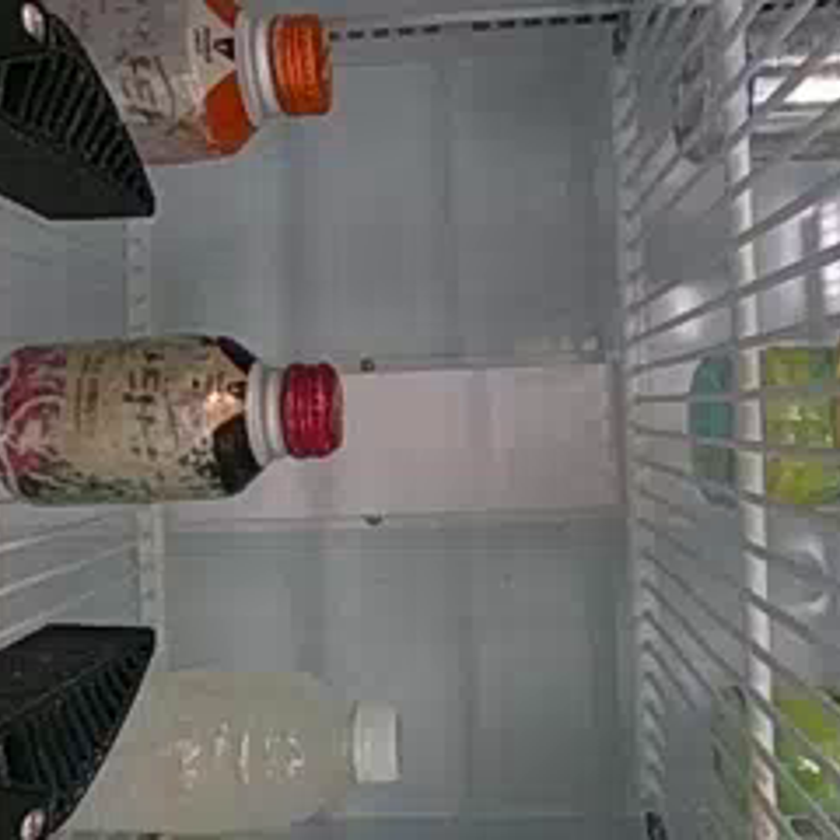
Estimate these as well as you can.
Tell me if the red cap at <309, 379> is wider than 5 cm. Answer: Nope
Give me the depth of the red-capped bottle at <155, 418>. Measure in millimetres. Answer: 276 mm
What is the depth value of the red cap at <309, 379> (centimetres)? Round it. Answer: 29 cm
